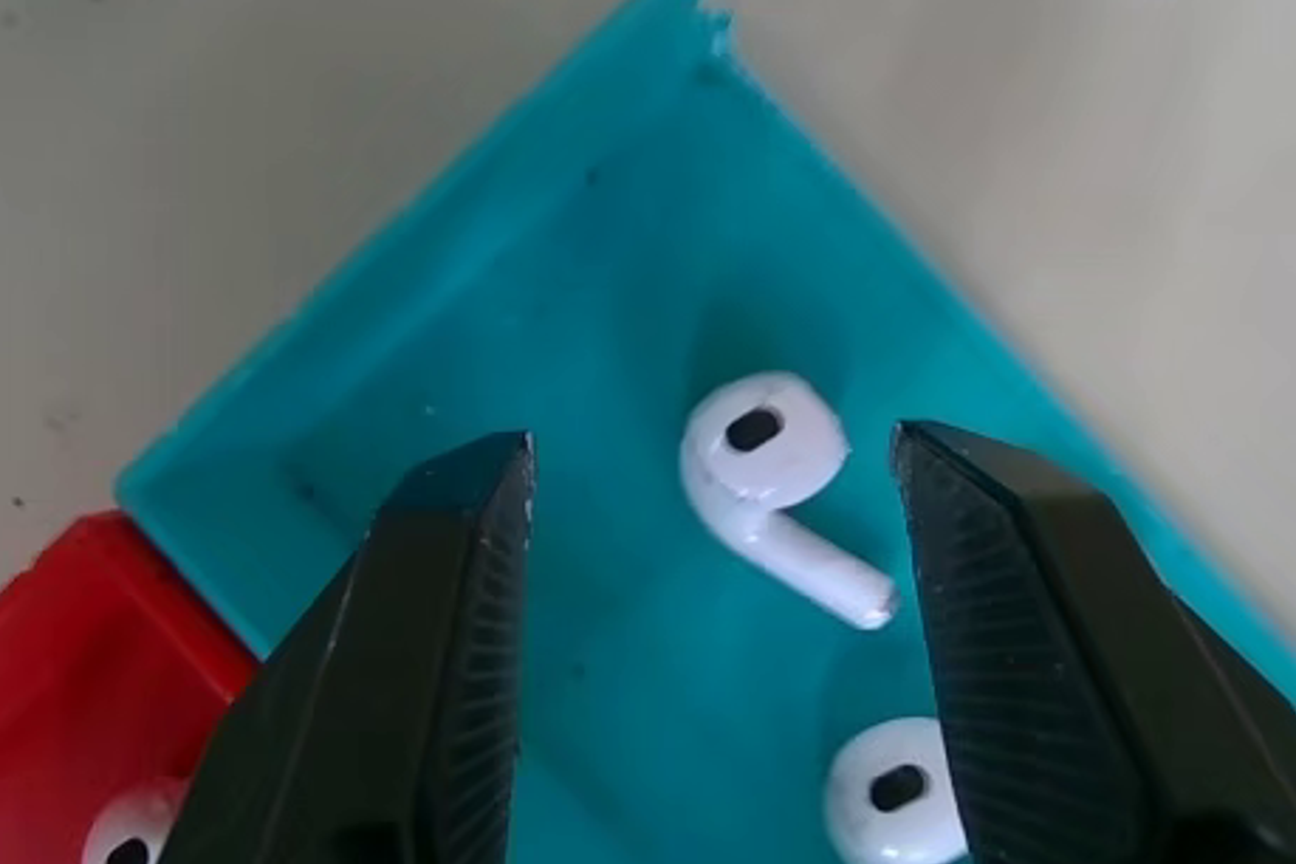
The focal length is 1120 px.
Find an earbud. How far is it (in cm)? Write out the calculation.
Pixel: (766, 441)
Edge pixels: (737, 382), (808, 596)
Size in the image = sqrt((808 - 737)^2 + (596 - 382)^2) = 225 px
Real size ≈ 2.6 cm
Distance from the camera = focal length * real size / size in the image = 1120 * 2.6 / 225 = 12.9 cm
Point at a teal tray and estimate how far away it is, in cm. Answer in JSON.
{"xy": [648, 241], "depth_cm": 13.2}
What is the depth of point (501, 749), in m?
0.079
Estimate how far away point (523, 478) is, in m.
0.095
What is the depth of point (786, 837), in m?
0.131
